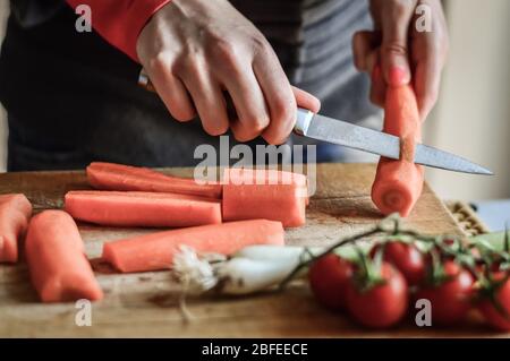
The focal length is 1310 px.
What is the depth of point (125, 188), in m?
0.822
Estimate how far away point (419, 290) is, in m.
0.675
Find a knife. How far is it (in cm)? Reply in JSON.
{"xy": [366, 138], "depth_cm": 80.6}
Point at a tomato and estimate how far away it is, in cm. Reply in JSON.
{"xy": [380, 300], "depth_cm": 66.1}
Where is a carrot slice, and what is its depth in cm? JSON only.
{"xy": [194, 238], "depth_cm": 74.8}
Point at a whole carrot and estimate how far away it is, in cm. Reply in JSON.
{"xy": [402, 170], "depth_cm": 80.3}
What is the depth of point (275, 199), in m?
0.787
